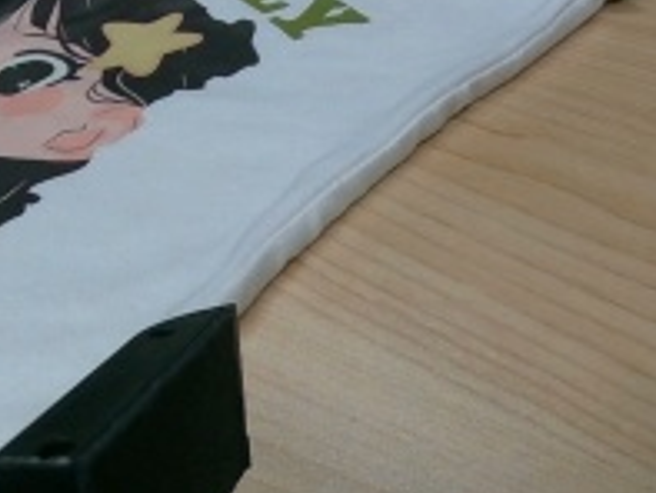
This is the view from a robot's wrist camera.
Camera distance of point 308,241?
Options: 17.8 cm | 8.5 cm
17.8 cm

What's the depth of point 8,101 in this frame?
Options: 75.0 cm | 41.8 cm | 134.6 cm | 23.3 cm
23.3 cm

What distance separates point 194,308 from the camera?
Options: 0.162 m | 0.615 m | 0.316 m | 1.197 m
0.162 m

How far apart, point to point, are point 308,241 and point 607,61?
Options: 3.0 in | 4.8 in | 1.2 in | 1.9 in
4.8 in

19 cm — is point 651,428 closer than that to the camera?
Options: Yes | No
Yes

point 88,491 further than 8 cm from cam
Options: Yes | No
No

